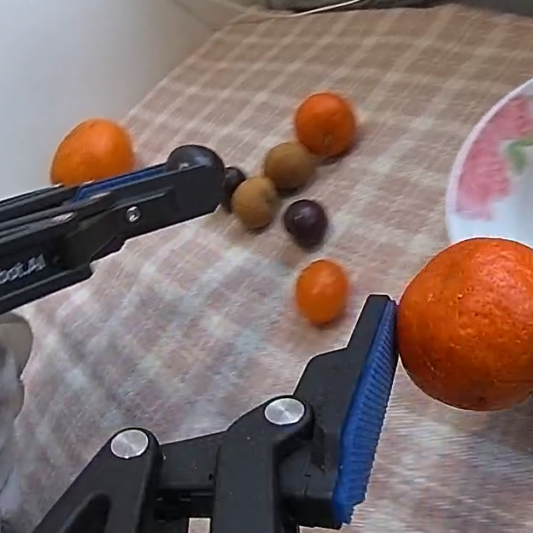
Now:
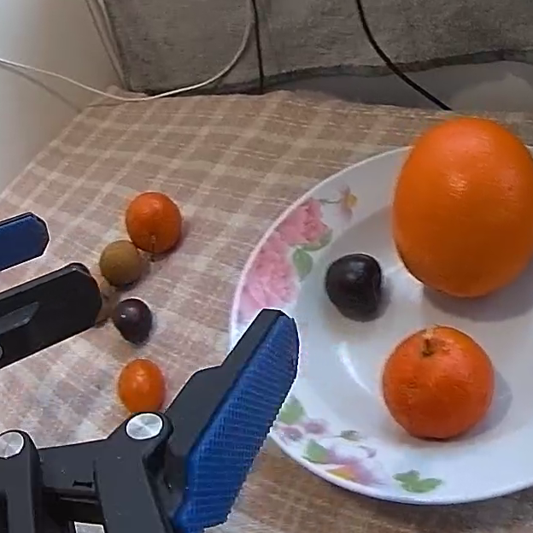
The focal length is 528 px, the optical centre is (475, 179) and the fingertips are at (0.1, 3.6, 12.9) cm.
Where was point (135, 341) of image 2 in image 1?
[307, 245]
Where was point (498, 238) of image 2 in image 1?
out of view
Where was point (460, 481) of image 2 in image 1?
out of view
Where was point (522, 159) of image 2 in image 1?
out of view
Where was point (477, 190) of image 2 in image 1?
out of view
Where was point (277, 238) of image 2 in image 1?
[489, 131]
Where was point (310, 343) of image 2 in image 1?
out of view
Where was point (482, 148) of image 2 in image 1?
out of view
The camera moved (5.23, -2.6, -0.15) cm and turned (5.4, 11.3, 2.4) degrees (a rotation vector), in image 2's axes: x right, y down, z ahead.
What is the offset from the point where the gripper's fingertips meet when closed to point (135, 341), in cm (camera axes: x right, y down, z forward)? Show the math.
Match in image 1: (307, 245)
Lens distortion: too large to triangulate
Depth by eye ≈ 22.4 cm
Right of the camera ≈ -17.8 cm
Down from the camera ≈ 8.5 cm
From the fingertips = (right, down, depth) - fingertips = (-17.8, 8.5, 22.4) - (0.1, 3.6, 12.9) = (-17.9, 4.9, 9.5) cm
Between the fingers? no
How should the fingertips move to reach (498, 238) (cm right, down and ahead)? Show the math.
Match in image 1: out of view, so can't triangulate
Depth by eye ≈ 19.9 cm
Right of the camera = (x - centre x) · depth / focal length = (498 - 475) · 19.9 / 528 = 0.9 cm
Down from the camera = (y - centre y) · depth / focal length = (238 - 179) · 19.9 / 528 = 2.2 cm
From the fingertips = (right, down, depth) - fingertips = (0.9, 2.2, 19.9) - (0.1, 3.6, 12.9) = (0.8, -1.4, 7.0) cm
Between the fingers? no
